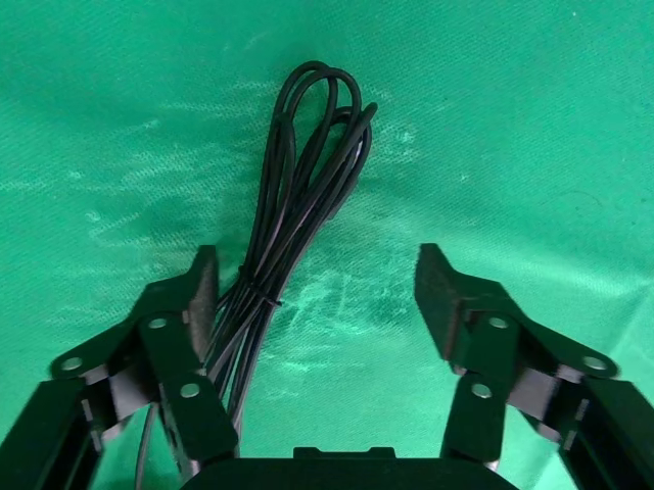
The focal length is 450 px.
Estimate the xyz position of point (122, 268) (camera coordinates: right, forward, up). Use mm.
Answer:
(-79, 166, -9)

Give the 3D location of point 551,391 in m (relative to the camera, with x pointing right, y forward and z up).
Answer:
(0.052, 0.108, -0.035)

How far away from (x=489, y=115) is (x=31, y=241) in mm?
183

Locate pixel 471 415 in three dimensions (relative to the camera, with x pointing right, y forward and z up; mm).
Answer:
(28, 88, -33)

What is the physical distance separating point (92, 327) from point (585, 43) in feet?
0.745

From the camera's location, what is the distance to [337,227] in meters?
0.184

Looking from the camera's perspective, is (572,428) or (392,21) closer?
(572,428)

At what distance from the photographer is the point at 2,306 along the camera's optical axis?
159 millimetres

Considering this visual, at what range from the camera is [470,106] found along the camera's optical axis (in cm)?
18.2

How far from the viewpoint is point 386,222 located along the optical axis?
7.46 inches

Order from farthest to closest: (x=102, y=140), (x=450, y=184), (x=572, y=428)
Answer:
1. (x=450, y=184)
2. (x=102, y=140)
3. (x=572, y=428)

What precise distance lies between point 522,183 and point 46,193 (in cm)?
19.1

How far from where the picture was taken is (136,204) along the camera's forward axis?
160 mm

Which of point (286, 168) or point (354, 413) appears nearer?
point (286, 168)

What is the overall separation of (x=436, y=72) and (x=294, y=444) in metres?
0.178

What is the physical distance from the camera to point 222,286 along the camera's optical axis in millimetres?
179

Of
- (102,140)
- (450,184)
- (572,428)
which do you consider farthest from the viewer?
(450,184)

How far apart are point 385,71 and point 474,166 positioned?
0.183 feet

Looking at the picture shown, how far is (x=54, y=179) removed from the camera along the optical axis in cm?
14.9

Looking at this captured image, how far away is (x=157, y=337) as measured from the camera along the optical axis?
0.340 ft

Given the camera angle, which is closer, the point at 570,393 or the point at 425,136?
the point at 570,393

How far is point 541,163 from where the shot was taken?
19.9 cm

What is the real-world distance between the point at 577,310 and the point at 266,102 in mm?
188
